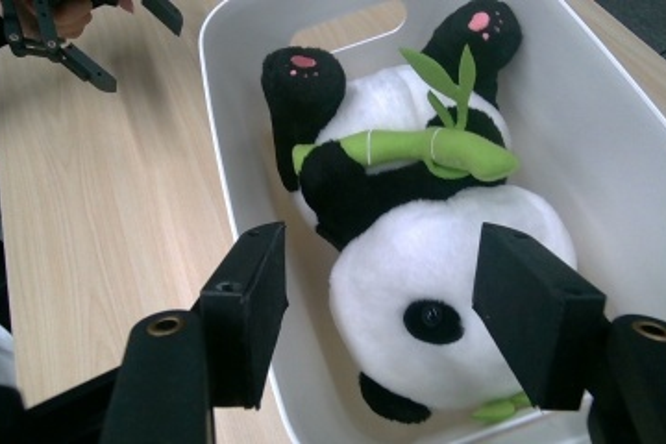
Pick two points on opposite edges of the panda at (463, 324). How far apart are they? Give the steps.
True span ≈ 9.8 cm
Opposite edges: (432, 202), (483, 401)
Apparent span = sqrt((483 - 432)^2 + (401 - 202)^2) = 205 px
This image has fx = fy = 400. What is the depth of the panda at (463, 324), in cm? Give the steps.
Distance from the camera = focal length * true span / apparent span = 400 * 9.8 / 205 = 19.1 cm
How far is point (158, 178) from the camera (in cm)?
36.7
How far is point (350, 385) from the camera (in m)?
0.26
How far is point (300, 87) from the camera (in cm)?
21.4
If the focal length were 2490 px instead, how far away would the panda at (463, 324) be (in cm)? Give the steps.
Distance from the camera = focal length * true span / apparent span = 2490 * 9.8 / 205 = 119.0 cm
